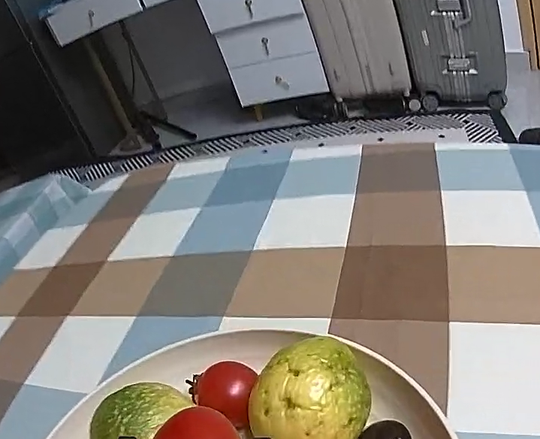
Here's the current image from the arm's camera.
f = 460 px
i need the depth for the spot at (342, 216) 13.0 in from the camera.
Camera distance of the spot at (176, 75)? Close to 87.4 in.
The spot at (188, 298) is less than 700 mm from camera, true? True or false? true
